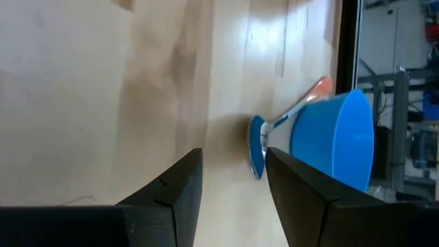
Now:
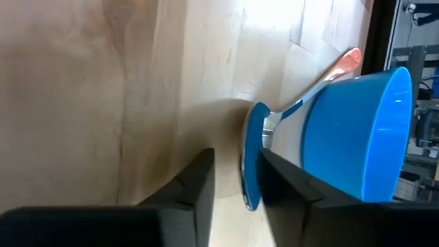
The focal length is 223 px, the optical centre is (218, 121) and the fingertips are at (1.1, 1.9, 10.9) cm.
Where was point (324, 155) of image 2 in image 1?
[307, 154]
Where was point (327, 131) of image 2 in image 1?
[308, 136]
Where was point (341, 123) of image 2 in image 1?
[316, 130]
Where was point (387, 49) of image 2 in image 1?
[353, 77]
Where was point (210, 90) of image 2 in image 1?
[226, 107]
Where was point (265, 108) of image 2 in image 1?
[261, 119]
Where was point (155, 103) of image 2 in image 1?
[195, 116]
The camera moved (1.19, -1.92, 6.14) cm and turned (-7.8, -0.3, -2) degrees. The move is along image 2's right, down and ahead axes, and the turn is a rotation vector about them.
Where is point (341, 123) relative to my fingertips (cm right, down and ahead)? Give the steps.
In image 1: (316, 130)
Lens distortion: small
With the camera's turn undone = (316, 130) rotated by (7.8, 0.3, 2) degrees = (318, 103)
Shift in x = 318 - 341 = -23 px
Pixels from centre = 318 - 218 = 100 px
Depth = (focal length · move right - pixels from centre · move ahead) / shift = (223 · 1.19 - 100 · 6.14) / (-23) = (265.37 - 614) / (-23) = -348.63 / (-23) = 15.2 cm
Right of the camera = (x - centre x) · depth / focal length = (341 - 218) · 15.2 / 223 = 8.4 cm
Down from the camera = (y - centre y) · depth / focal length = (123 - 121) · 15.2 / 223 = 0.1 cm
From the fingertips = (right, down, depth) - fingertips = (8.4, 0.1, 15.2) - (1.1, 1.9, 10.9) = (7.3, -1.8, 4.3) cm
Between the fingers? no
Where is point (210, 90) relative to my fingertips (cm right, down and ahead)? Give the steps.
In image 1: (226, 107)
Lens distortion: small
With the camera's turn undone = (226, 107) rotated by (7.8, 0.3, 2) degrees = (228, 76)
Shift in x = 228 - 210 = 18 px
Pixels from centre = 228 - 218 = 10 px
Depth = (focal length · move right - pixels from centre · move ahead) / shift = (223 · 1.19 - 10 · 6.14) / 18 = (265.37 - 61.4) / 18 = 203.97 / 18 = 11.3 cm
Right of the camera = (x - centre x) · depth / focal length = (210 - 218) · 11.3 / 223 = -0.4 cm
Down from the camera = (y - centre y) · depth / focal length = (90 - 121) · 11.3 / 223 = -1.6 cm
From the fingertips = (right, down, depth) - fingertips = (-0.4, -1.6, 11.3) - (1.1, 1.9, 10.9) = (-1.5, -3.5, 0.4) cm
Between the fingers? no
